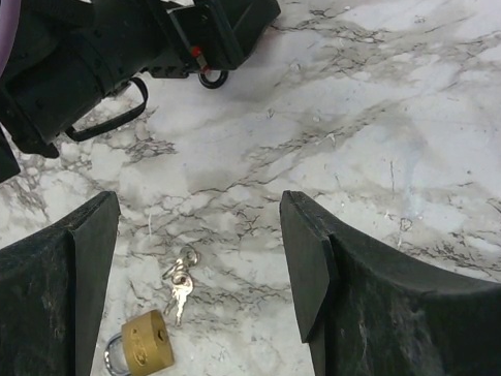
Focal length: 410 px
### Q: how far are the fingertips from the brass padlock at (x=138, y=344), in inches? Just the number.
10

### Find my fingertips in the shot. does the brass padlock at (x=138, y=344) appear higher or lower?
lower

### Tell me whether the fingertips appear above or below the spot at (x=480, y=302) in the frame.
above

